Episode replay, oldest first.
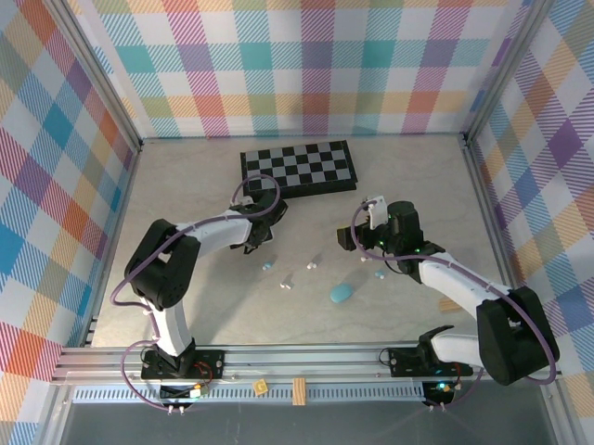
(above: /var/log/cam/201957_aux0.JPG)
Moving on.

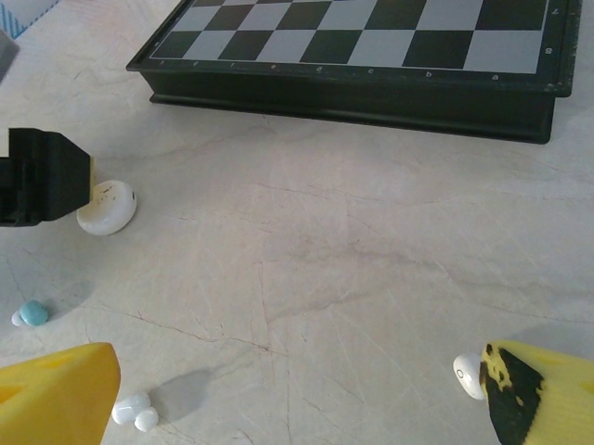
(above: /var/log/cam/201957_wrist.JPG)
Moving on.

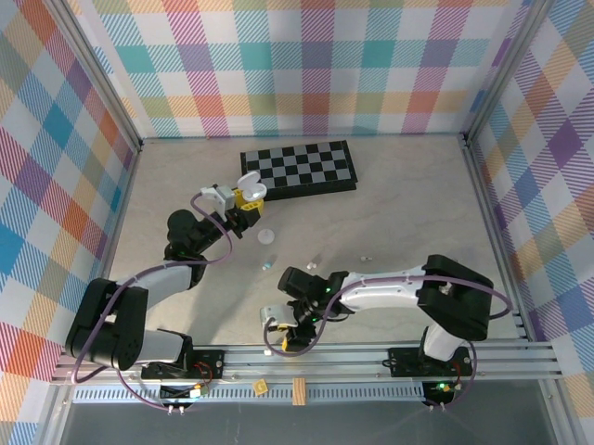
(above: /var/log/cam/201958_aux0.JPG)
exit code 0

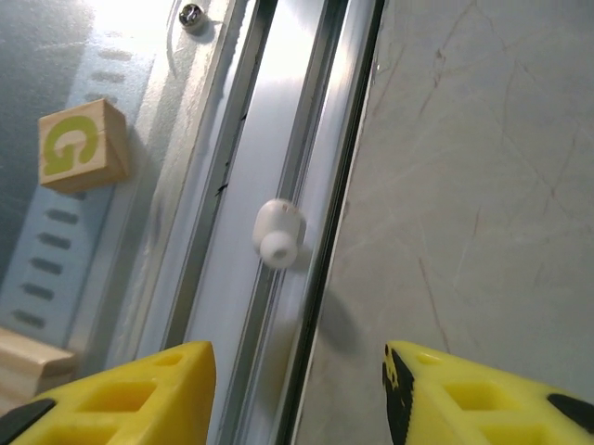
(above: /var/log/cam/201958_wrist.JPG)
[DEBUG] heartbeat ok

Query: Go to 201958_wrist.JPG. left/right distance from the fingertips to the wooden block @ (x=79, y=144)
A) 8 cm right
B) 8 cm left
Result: B
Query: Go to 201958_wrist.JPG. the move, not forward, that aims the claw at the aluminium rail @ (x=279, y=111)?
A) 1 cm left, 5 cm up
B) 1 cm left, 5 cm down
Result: A
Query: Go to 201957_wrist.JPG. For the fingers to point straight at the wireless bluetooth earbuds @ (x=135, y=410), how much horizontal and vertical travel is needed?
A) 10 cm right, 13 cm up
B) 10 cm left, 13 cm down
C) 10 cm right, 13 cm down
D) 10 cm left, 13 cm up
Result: B
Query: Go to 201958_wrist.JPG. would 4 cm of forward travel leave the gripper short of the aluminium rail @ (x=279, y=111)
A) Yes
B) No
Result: A
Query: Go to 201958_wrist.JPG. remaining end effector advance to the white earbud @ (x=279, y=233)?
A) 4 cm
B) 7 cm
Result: A
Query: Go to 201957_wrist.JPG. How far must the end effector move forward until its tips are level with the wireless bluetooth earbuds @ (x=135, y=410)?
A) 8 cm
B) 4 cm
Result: A
